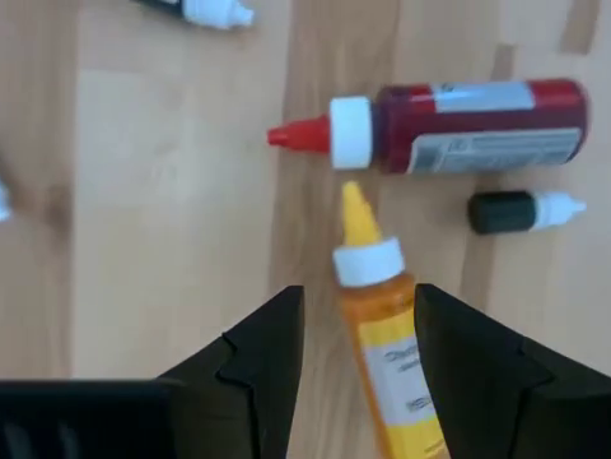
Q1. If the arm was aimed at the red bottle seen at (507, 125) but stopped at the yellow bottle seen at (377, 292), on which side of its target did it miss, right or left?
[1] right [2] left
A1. [2]

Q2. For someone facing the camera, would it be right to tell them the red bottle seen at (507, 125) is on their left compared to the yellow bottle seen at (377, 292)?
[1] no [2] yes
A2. [2]

